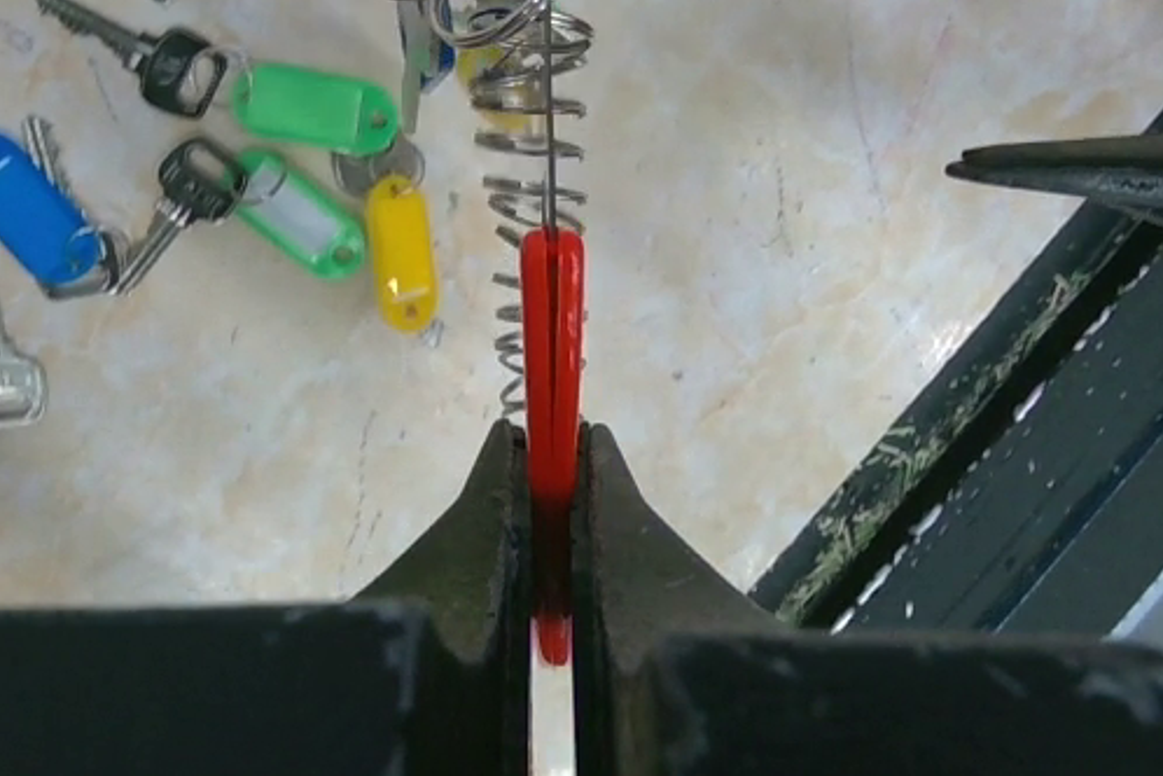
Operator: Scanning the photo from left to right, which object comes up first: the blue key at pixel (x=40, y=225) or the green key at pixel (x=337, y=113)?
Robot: the blue key
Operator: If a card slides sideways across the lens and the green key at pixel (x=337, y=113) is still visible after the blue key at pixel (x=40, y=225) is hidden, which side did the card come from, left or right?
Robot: left
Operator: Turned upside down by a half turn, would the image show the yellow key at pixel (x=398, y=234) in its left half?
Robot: no
